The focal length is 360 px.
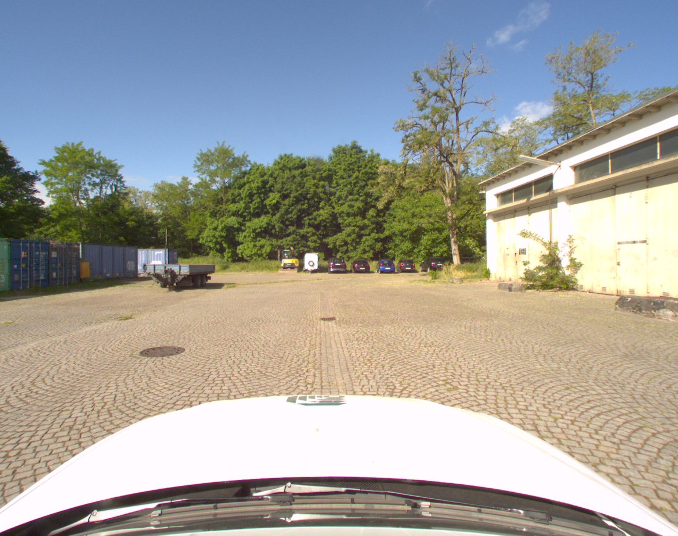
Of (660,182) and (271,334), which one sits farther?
(660,182)

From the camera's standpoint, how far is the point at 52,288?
17653 millimetres

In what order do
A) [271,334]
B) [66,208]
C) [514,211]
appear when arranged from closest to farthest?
[271,334] < [514,211] < [66,208]

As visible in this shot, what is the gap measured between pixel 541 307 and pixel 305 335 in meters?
7.02

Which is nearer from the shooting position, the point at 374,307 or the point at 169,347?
the point at 169,347

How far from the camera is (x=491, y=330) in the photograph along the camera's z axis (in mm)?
7564

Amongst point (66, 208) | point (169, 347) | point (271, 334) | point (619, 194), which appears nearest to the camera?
point (169, 347)

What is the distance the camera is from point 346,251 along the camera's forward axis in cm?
6000

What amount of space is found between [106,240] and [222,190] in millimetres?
18574

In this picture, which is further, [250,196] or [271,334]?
[250,196]

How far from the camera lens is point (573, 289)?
14503mm

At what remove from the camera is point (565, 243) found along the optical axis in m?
14.4

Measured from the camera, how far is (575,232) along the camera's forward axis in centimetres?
1447

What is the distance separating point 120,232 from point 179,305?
132 ft

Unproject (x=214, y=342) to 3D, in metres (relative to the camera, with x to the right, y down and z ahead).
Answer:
(-2.40, 1.41, 6.65)

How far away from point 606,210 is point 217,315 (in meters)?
13.4

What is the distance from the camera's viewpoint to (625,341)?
20.8ft

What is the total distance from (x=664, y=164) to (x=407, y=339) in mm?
9583

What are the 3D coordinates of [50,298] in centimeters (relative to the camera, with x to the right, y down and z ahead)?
(-1252, 130, 1443)

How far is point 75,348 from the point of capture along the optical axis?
6.24 meters

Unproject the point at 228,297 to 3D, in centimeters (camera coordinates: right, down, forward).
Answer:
(-484, 127, 1514)

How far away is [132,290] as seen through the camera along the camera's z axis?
18.2 metres

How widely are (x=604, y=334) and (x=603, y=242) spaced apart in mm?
7792
